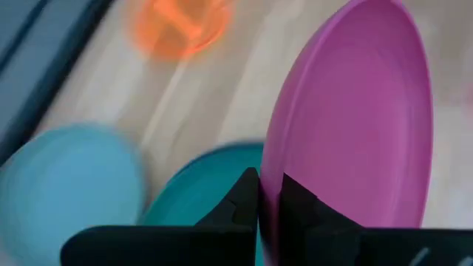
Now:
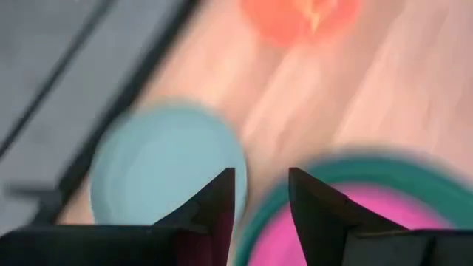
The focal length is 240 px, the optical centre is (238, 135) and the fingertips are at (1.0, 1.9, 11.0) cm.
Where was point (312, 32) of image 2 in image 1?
[195, 44]
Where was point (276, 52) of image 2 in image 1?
[167, 66]
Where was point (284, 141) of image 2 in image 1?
[176, 141]
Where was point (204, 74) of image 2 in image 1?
[104, 92]
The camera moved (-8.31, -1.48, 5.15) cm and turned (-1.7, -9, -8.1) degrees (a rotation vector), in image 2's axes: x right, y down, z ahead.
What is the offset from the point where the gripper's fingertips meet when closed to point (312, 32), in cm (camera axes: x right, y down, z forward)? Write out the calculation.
Same point in image 1: (195, 44)
Lens distortion: small
Without the rotation = (195, 44) rotated by (1.7, 9, 8.1) degrees = (246, 34)
Disparity in x = 246 - 312 = -66 px
Pixels from centre = 246 - 238 = 8 px
Depth = (focal length * move right - pixels from centre * move ahead) / disparity = (240 * (-8.31) - 8 * 5.15) / (-66) = (-1994.4 - 41.2) / (-66) = -2035.6 / (-66) = 30.8 cm
Right of the camera ≈ 9.6 cm
Down from the camera ≈ -13.4 cm
From the fingertips = (right, down, depth) - fingertips = (9.6, -13.4, 30.8) - (1.0, 1.9, 11.0) = (8.6, -15.3, 19.8) cm
Between the fingers? no
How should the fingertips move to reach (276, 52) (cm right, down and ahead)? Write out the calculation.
Same point in image 1: (167, 66)
Lens distortion: small
Without the rotation = (167, 66) rotated by (1.7, 9, 8.1) degrees = (216, 54)
Disparity in x = 216 - 276 = -60 px
Pixels from centre = 216 - 238 = -22 px
Depth = (focal length * move right - pixels from centre * move ahead) / disparity = (240 * (-8.31) - (-22) * 5.15) / (-60) = (-1994.4 - (-113.3)) / (-60) = -1881.1 / (-60) = 31.4 cm
Right of the camera = (x - centre x) * depth / focal length = (276 - 238) * 31.4 / 240 = 5.0 cm
Down from the camera = (y - centre y) * depth / focal length = (52 - 135) * 31.4 / 240 = -10.9 cm
From the fingertips = (right, down, depth) - fingertips = (5.0, -10.9, 31.4) - (1.0, 1.9, 11.0) = (4.0, -12.8, 20.4) cm
Between the fingers? no
